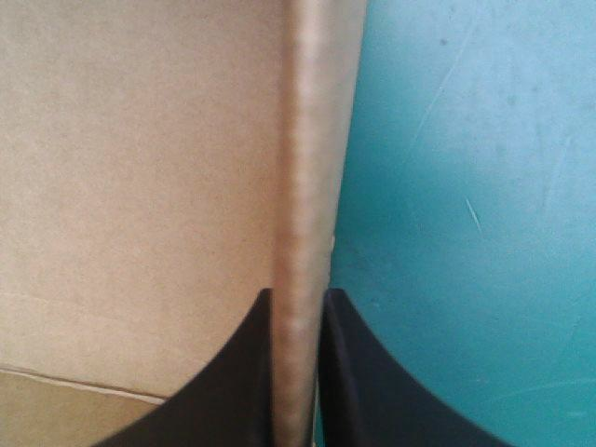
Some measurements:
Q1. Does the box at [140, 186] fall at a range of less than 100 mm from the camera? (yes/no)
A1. no

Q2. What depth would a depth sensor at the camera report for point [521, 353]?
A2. approximately 163 mm

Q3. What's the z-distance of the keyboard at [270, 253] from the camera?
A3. I don't see any keyboard in this image.

